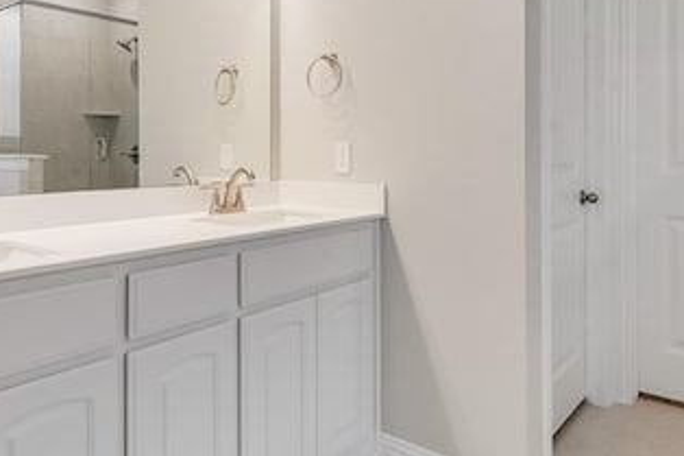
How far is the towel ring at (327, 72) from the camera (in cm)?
215.4
